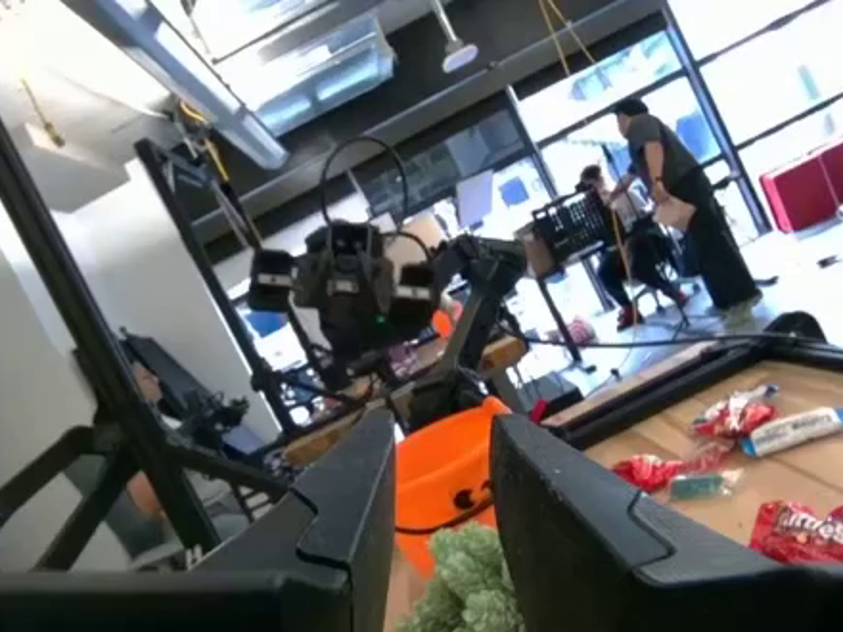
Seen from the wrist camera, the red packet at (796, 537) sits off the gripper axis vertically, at twenty centimetres down.
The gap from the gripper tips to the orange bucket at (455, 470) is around forty-one centimetres.
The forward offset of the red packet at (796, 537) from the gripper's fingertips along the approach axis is twenty-three centimetres.
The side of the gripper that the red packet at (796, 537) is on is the right.
